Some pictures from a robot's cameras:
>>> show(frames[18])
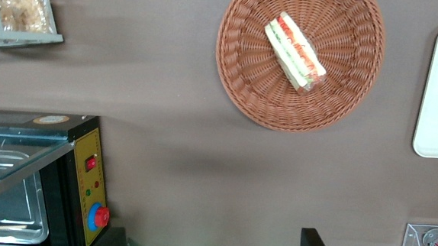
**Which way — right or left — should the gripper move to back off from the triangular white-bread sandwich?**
left

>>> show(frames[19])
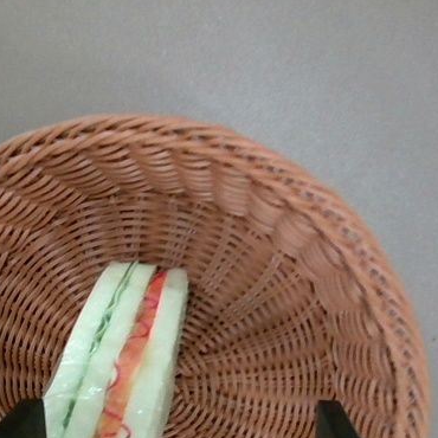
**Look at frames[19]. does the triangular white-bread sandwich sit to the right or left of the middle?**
left

